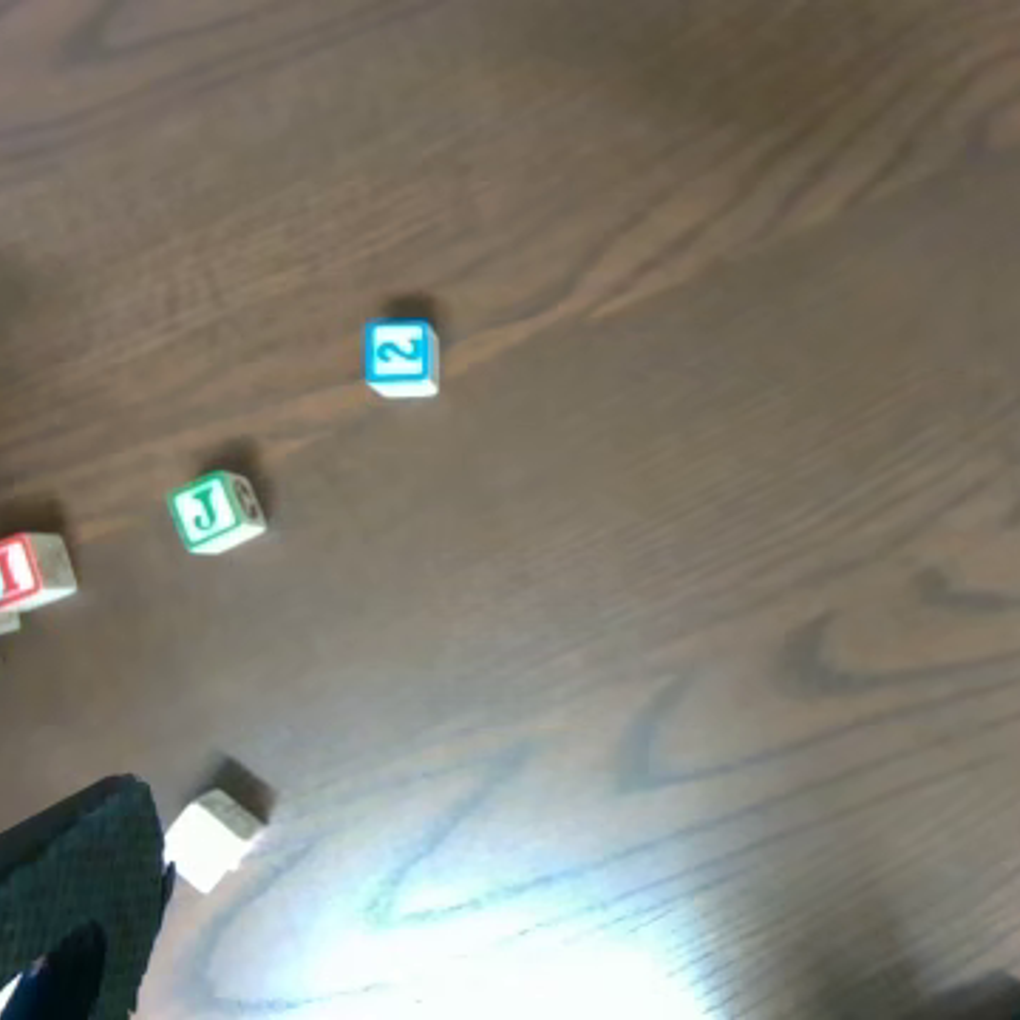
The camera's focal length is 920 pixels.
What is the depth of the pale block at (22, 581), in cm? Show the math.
Real size ~ 3.5 cm
Endpoints: (8, 537), (31, 607)
Size in the image = sqrt((31 - 8)**2 + (607 - 537)**2) = 74 px
Depth = focal length * real size / size in the image = 920 * 3.5 / 74 = 43.5 cm
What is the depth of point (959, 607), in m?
0.45
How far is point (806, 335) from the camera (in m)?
0.46
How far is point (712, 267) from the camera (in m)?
0.47
